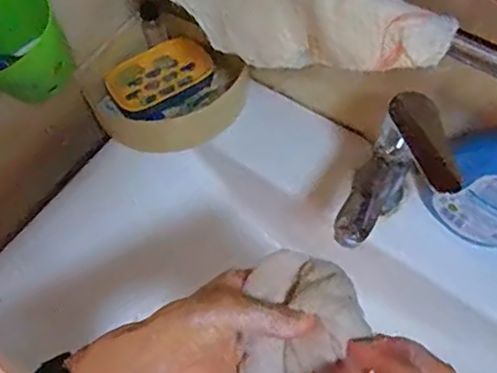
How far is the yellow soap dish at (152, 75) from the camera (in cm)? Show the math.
Opposite edges: (109, 95), (208, 53)
Physical size ≈ 13.7 cm
Apparent size = √((208 − 109)² + (95 − 53)²) = 108 px
Focal length ≈ 570 px
Distance from the camera = focal length × physical size / apparent size = 570 × 13.7 / 108 = 72.3 cm
